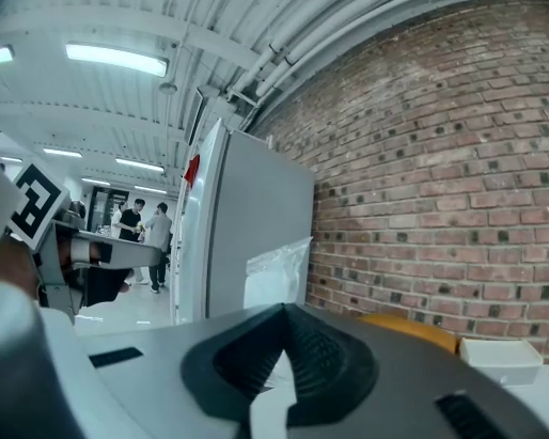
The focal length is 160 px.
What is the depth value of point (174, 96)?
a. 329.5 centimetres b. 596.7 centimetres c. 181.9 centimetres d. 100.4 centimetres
c
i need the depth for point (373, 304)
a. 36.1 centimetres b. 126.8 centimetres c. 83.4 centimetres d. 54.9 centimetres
d
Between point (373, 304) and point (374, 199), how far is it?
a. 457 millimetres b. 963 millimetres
a
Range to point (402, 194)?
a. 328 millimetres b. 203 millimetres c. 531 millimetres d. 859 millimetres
c
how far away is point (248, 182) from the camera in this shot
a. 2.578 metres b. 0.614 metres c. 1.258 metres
b
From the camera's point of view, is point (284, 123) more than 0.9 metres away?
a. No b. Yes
b
